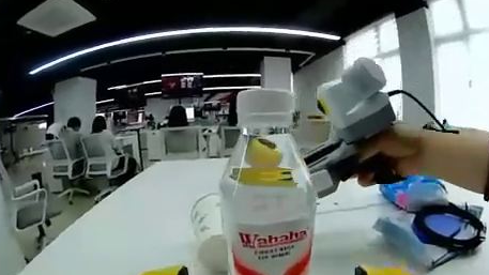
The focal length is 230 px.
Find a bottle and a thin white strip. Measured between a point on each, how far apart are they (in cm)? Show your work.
Bottle: at (265, 187), depth ≈ 11.1 cm
Thin white strip: at (182, 32), depth ≈ 348.5 cm
Difference in the image plane ≈ 308.3 cm
Depth difference = 348.5 − 11.1 = 337.4 cm
Distance = √(difference in the image plane² + depth difference²) = √(308.3² + 337.4²) = 457.0 cm
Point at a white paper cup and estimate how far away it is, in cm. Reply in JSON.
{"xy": [207, 213], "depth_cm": 25.6}
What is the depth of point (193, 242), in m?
0.288
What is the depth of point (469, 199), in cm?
38.7
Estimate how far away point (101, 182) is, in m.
2.730
